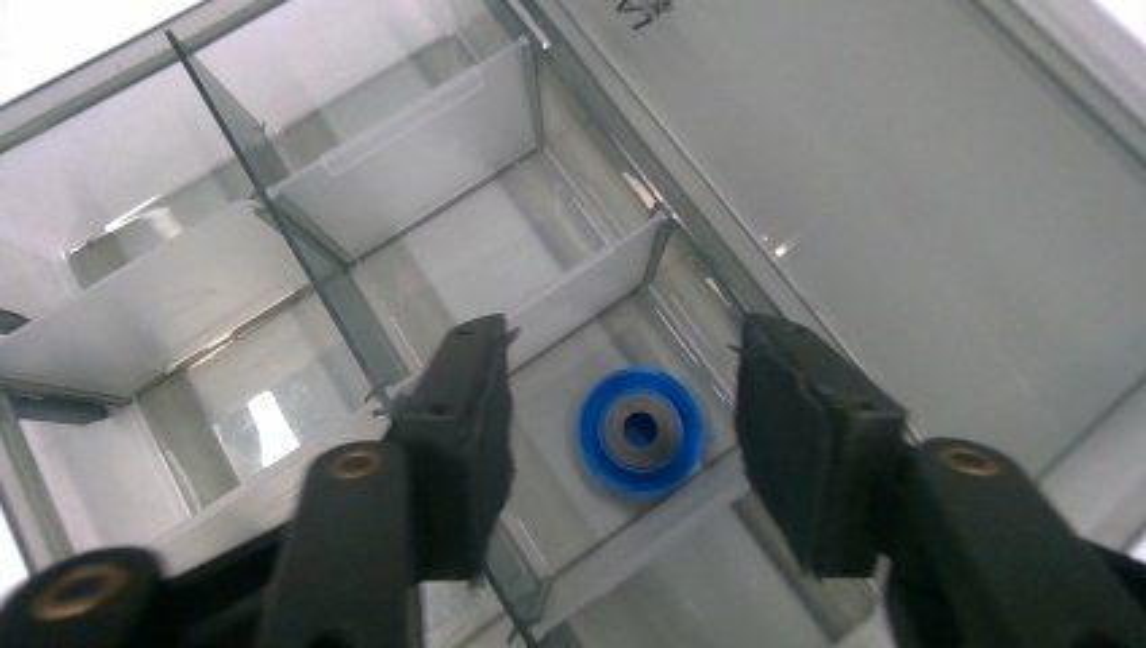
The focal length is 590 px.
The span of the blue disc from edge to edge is 2.8 cm.
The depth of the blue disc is 13.9 cm.
